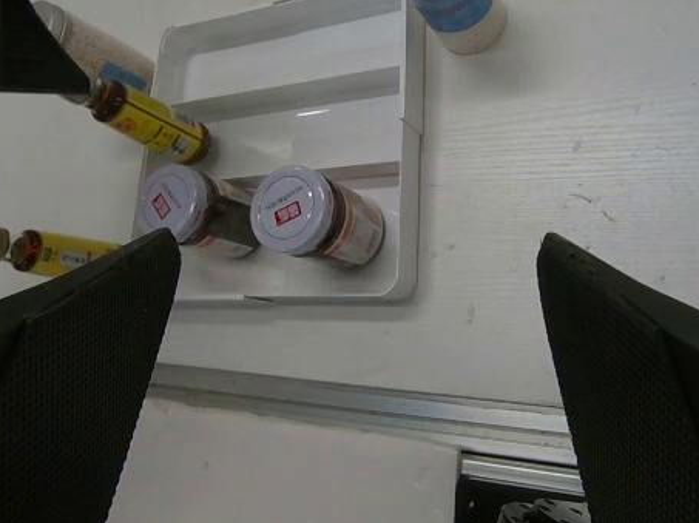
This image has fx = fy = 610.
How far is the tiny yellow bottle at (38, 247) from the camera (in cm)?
51.3
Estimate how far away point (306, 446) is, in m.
0.461
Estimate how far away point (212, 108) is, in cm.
58.7
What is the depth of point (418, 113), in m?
0.489
